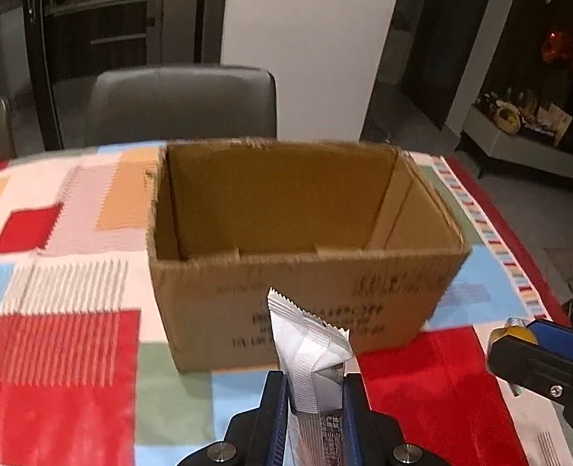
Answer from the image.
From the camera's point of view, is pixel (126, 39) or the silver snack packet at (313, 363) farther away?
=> pixel (126, 39)
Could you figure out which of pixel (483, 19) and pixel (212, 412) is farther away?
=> pixel (483, 19)
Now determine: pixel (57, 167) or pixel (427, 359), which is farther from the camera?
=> pixel (57, 167)
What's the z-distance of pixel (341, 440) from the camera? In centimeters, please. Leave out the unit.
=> 10.6
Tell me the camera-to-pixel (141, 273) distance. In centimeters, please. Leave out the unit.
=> 39.2
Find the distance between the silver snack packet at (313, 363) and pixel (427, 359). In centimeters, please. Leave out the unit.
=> 29.5
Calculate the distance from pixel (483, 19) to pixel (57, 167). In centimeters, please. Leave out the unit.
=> 270.5
